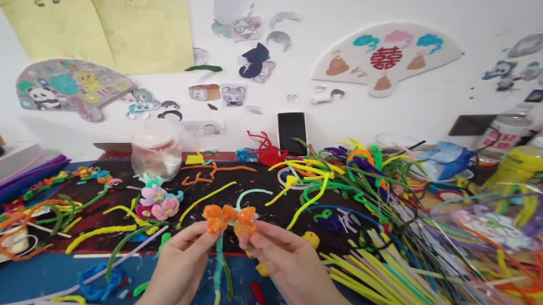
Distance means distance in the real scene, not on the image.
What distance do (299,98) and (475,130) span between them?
54.6cm

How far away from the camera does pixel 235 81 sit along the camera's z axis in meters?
0.556

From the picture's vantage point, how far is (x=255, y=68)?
53.7cm

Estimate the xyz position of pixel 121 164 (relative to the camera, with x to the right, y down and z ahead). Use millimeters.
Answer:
(-414, 47, 605)

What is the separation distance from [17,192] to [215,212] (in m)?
0.500

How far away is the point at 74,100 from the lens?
21.00 inches

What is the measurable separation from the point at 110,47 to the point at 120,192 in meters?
0.447

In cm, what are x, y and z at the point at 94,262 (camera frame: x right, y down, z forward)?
(-28.0, 22.9, 37.3)

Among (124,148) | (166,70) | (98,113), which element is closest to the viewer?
(166,70)

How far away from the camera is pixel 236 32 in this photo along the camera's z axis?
0.464m

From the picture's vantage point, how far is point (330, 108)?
2.136 feet

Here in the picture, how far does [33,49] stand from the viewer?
0.427m

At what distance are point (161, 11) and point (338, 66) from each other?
17.22 inches

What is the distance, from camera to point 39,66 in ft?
1.497

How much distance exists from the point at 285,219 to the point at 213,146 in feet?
1.171

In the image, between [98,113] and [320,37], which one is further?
[98,113]

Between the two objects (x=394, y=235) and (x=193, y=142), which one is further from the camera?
(x=193, y=142)

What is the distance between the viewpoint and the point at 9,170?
520 mm

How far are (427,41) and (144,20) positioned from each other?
0.640 metres

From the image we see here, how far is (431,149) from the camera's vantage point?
773 mm

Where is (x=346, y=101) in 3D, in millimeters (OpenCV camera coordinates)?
(197, -181, 641)

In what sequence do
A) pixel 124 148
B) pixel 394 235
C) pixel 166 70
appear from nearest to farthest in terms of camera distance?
pixel 394 235 → pixel 166 70 → pixel 124 148

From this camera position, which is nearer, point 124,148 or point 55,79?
point 55,79
